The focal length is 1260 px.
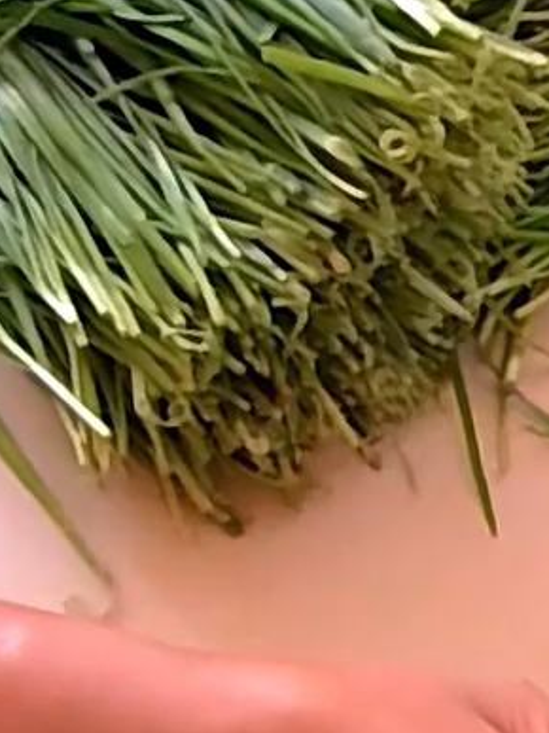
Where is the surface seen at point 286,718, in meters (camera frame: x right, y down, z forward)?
(0.003, 0.072, 0.265)

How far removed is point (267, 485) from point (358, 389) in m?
0.042

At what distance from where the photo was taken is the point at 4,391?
1.392 feet

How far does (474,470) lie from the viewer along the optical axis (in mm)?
421

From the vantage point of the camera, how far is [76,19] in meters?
0.422

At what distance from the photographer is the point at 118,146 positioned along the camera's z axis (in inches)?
15.77

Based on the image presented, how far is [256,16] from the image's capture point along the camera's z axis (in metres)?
0.391

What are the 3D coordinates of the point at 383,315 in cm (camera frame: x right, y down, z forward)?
(3.6, -1.7, 41.0)

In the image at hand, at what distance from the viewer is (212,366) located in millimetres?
365

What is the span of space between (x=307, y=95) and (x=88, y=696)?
186 millimetres

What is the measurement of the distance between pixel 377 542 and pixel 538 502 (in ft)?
0.183

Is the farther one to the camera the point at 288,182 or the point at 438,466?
the point at 438,466

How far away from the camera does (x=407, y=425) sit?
426 millimetres

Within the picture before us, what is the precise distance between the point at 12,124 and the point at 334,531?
173 mm

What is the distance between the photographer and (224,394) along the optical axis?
37.1cm

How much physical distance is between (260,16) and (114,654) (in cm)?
20.8

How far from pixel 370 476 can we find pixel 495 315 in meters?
0.077

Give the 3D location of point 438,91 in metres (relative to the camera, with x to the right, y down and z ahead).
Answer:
(0.047, -0.078, 0.353)

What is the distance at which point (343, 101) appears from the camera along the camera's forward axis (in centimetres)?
37.0
